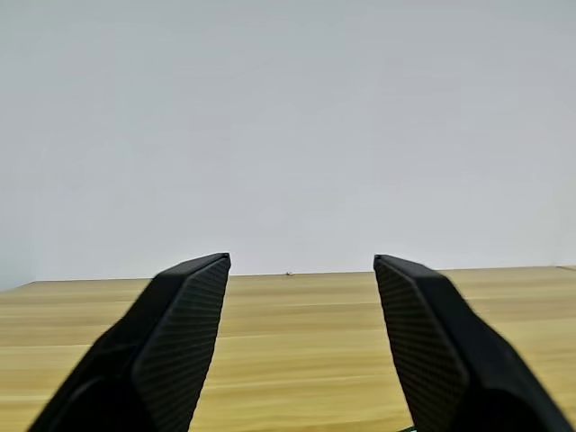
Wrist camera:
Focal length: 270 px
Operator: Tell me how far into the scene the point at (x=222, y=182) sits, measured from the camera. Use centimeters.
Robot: 55.6
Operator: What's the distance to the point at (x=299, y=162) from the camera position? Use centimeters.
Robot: 55.7
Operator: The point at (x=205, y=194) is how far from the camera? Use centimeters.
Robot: 55.9
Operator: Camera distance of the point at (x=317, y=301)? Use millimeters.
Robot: 530
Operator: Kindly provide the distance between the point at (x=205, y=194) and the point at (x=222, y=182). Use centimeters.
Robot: 4.4
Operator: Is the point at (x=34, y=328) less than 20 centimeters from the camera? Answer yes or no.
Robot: No.
